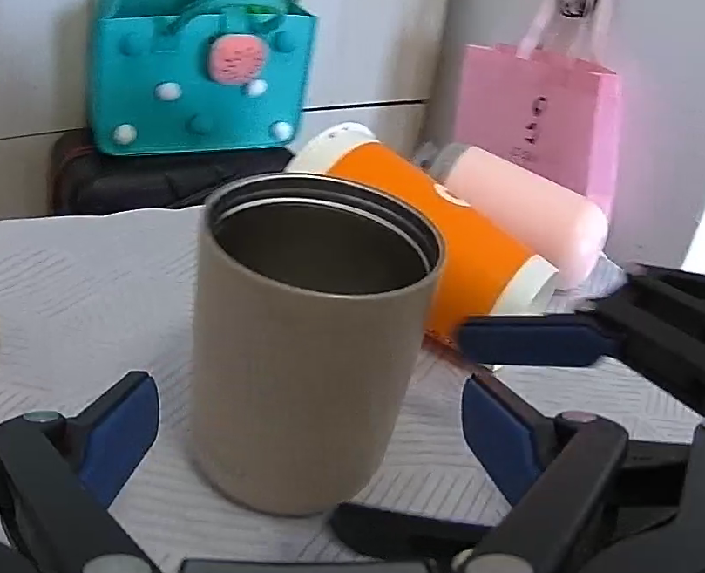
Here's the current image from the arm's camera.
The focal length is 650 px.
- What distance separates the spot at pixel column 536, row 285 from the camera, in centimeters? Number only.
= 28.9
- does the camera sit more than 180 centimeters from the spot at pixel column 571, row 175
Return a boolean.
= False
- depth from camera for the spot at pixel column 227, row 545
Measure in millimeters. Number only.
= 207
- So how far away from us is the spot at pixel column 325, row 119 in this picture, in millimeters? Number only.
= 1173
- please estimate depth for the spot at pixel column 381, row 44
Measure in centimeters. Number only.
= 115.0
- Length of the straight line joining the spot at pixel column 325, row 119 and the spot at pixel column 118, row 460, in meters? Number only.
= 1.108
